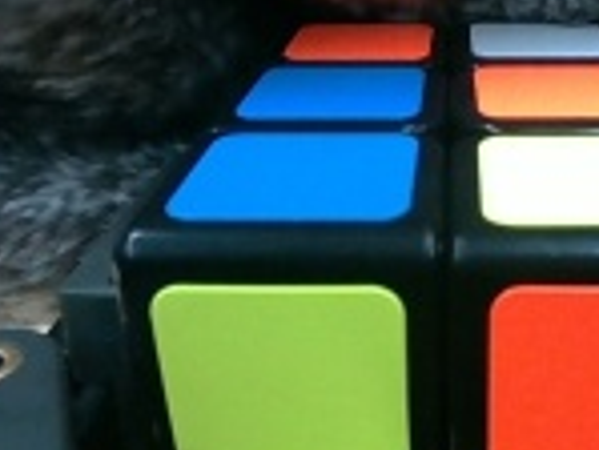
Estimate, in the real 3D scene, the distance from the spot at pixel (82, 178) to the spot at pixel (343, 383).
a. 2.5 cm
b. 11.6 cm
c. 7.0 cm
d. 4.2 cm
c
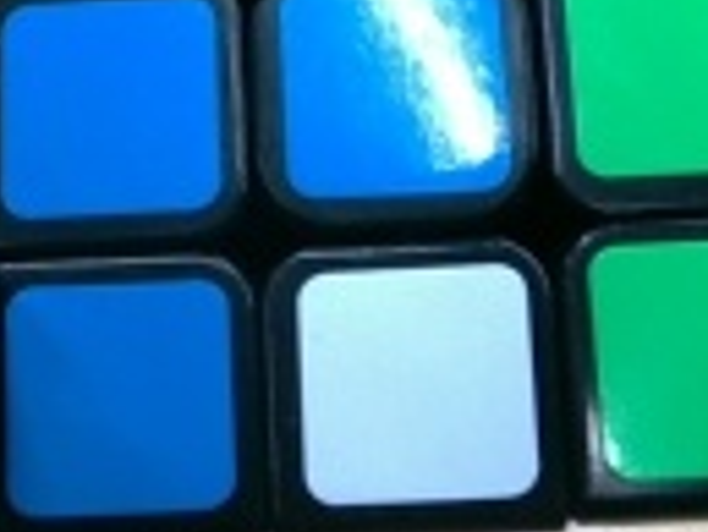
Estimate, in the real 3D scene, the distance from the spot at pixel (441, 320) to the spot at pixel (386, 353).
0.4 cm
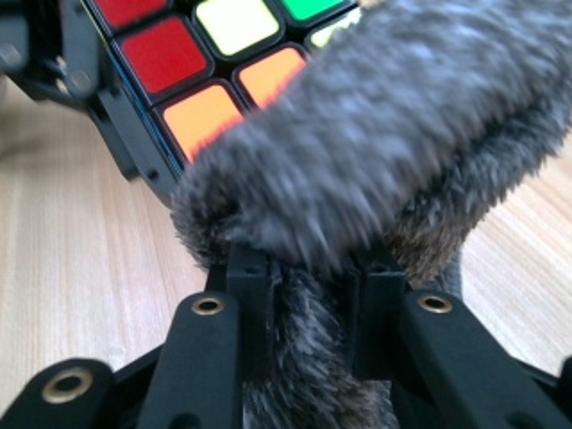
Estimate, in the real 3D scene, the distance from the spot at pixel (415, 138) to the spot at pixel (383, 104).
1.0 cm
